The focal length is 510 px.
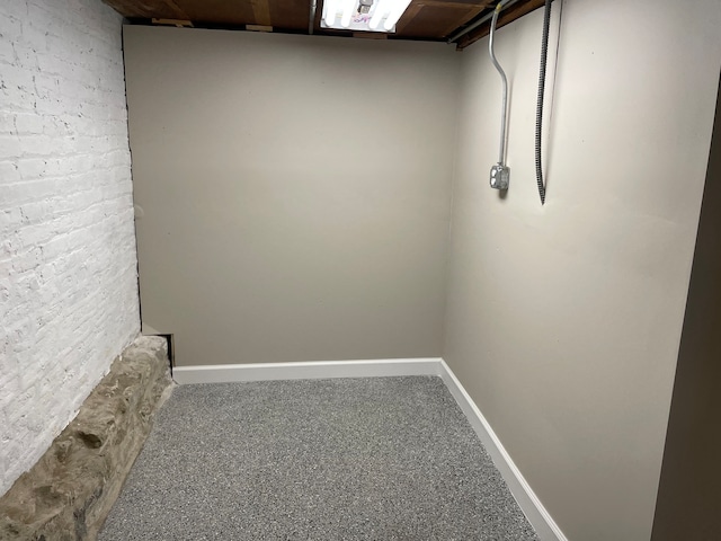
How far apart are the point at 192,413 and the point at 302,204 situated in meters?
1.33

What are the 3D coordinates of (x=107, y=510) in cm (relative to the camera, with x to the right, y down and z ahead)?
(-100, 95, 204)

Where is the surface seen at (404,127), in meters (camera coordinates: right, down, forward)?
(0.26, -0.84, 3.03)

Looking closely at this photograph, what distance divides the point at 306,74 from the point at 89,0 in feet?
3.60

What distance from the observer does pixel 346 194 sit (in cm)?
308

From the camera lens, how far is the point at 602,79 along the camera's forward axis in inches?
62.4

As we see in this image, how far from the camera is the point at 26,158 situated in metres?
1.75

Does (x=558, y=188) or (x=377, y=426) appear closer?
(x=558, y=188)

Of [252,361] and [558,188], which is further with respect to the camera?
[252,361]

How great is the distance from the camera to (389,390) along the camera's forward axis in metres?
3.16

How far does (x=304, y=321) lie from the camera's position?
323cm

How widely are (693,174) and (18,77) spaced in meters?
2.04

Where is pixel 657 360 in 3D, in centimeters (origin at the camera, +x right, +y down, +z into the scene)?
(78, 24, 135)

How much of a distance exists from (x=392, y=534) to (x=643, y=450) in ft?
3.28

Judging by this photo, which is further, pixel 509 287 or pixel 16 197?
pixel 509 287

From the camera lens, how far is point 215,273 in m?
3.08

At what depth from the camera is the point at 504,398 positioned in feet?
7.75

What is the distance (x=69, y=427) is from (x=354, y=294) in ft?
5.55

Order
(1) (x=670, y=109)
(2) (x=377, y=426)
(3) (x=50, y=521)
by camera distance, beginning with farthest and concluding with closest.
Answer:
(2) (x=377, y=426) > (3) (x=50, y=521) > (1) (x=670, y=109)

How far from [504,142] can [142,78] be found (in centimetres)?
195

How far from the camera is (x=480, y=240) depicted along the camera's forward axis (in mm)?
2678

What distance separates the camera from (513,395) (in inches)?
89.0

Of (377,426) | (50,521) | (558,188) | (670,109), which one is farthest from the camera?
(377,426)
